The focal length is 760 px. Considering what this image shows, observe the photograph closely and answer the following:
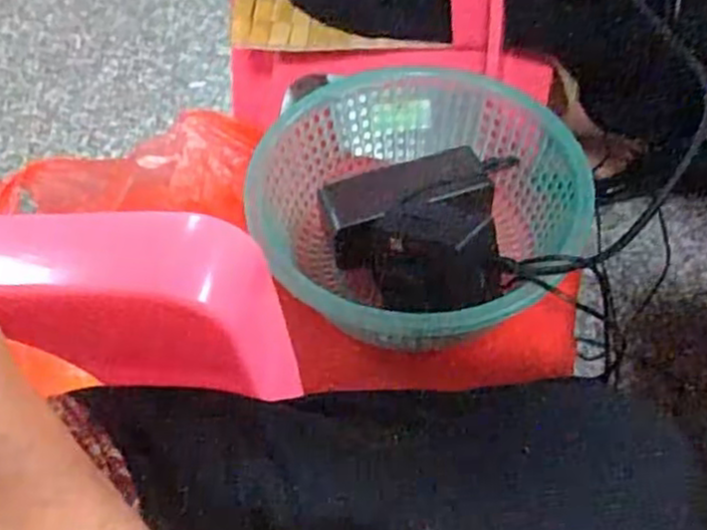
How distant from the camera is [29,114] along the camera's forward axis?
1.178 meters

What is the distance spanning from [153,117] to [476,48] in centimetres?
63.1

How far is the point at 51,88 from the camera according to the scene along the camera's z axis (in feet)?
3.991

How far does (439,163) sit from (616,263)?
43.1cm

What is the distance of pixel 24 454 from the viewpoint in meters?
0.246

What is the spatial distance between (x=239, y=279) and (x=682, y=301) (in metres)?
0.706

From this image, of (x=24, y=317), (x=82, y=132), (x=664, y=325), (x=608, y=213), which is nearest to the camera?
(x=24, y=317)

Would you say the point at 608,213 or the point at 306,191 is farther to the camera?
the point at 608,213

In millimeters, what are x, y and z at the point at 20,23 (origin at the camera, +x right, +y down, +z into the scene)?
(-586, -425, 1329)

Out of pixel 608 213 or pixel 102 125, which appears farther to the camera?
pixel 102 125

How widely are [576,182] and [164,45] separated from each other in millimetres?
884

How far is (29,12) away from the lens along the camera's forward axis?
135.1 centimetres

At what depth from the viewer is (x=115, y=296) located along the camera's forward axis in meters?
0.317

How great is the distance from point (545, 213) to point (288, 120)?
0.713 feet

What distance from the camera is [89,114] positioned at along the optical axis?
1.161m

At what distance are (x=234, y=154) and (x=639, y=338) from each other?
0.503m

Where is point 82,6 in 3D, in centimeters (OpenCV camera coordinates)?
(-49.2, -46.8, 136.9)

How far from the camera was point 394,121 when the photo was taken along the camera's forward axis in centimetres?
63.5

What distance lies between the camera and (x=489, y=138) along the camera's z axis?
61.7 centimetres

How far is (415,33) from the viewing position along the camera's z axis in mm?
694

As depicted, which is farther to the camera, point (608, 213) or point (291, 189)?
point (608, 213)

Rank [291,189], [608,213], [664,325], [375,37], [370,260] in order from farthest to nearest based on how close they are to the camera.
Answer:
[608,213] → [664,325] → [375,37] → [291,189] → [370,260]

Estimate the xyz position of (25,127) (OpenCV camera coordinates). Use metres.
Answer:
(-0.502, -0.211, 1.157)
